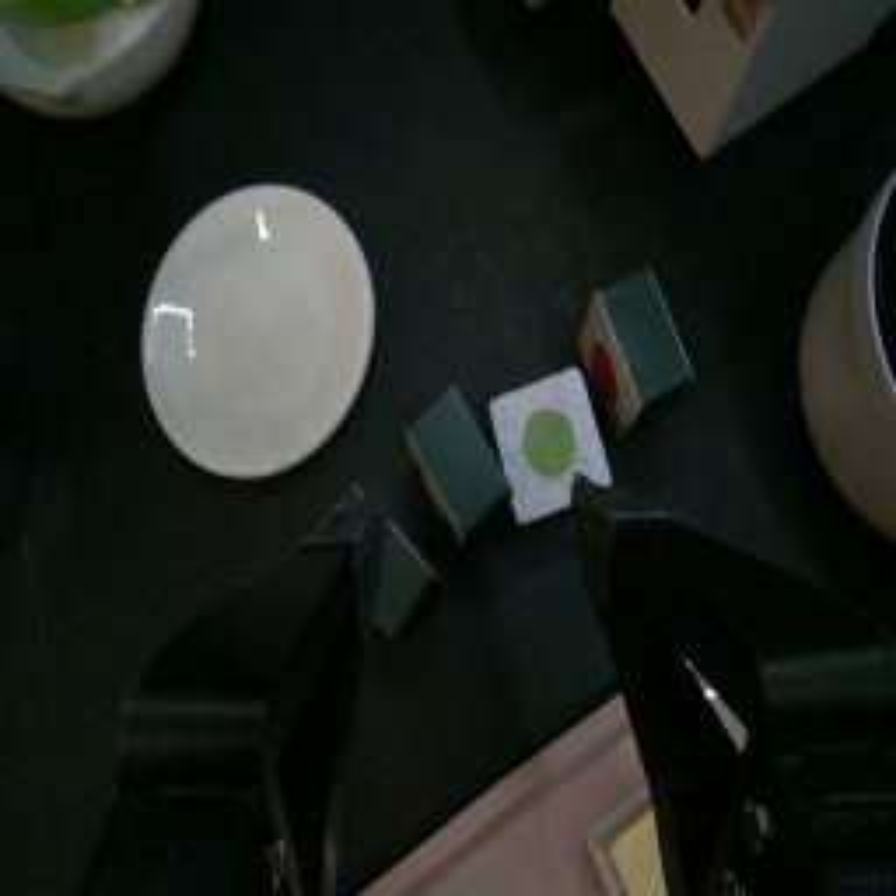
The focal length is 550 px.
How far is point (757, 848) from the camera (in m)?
0.073
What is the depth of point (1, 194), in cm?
25.4
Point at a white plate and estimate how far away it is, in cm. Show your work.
Pixel: (260, 327)
Opposite edges: (145, 332), (372, 332)
Span in the image = 372 − 145 = 227 px
Actual span ≈ 9.6 cm
Depth = focal length × actual span / span in the image = 550 × 9.6 / 227 = 23.3 cm
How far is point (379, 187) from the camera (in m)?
0.247
